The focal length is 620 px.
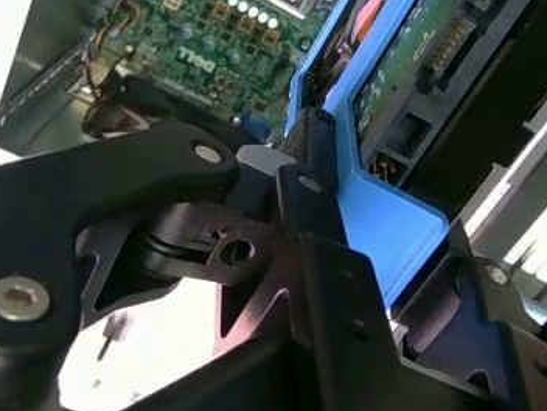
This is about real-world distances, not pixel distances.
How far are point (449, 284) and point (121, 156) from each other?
71 mm

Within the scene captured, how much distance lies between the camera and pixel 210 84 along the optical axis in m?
0.44

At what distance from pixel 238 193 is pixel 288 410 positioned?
4.8 cm

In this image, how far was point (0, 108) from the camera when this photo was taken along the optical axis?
31.0 cm

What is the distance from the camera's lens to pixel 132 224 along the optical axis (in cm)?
9.8

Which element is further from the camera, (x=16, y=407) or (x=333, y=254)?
(x=333, y=254)

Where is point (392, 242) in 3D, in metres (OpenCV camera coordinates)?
(0.026, 0.008, 0.130)

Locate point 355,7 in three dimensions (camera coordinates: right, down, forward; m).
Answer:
(0.029, -0.071, 0.218)

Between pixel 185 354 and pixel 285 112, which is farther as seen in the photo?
pixel 185 354

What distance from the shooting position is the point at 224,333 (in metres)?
0.11

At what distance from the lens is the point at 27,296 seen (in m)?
0.07

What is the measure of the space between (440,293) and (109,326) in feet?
1.58

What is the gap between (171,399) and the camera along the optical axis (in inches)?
2.76

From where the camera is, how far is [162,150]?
0.350 feet

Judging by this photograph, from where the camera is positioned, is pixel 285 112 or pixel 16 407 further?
pixel 285 112

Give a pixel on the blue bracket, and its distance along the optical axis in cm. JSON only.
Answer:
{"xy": [351, 81], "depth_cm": 16.3}

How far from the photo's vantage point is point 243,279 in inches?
4.41

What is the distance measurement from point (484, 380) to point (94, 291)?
0.212 feet
